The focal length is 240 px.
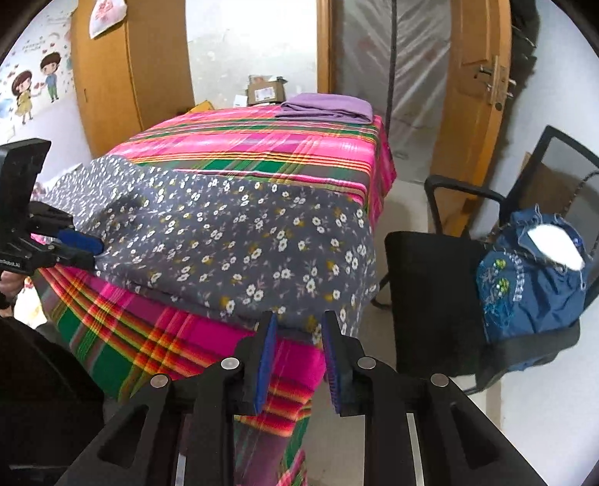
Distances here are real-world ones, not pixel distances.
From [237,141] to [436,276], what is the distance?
1.792 feet

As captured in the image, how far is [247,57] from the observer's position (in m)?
1.189

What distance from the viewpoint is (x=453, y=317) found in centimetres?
43.5

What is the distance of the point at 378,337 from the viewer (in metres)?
0.828

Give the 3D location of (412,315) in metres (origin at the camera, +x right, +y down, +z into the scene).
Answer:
(0.243, 0.154, 0.457)

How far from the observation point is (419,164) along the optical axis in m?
1.708

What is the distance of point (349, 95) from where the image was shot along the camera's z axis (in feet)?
4.755

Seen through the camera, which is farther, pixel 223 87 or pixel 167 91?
pixel 223 87

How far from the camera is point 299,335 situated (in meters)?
0.126

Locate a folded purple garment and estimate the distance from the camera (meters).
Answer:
[329, 106], 0.493 meters

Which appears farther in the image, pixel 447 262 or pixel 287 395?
pixel 447 262

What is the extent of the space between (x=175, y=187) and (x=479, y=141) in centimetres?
88.1

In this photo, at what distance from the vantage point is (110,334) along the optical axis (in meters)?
0.122

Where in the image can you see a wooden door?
(476, 79)

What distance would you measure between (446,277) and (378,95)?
1.491m

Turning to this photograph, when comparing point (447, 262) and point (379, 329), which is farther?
point (379, 329)

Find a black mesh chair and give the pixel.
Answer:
(430, 268)

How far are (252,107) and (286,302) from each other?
73.3 cm

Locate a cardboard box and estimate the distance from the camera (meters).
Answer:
[266, 89], 1.237 meters

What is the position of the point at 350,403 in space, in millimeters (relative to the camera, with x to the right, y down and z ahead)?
(17, 53, 64)

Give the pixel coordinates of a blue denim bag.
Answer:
[534, 276]

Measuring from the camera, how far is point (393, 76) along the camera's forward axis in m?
1.289
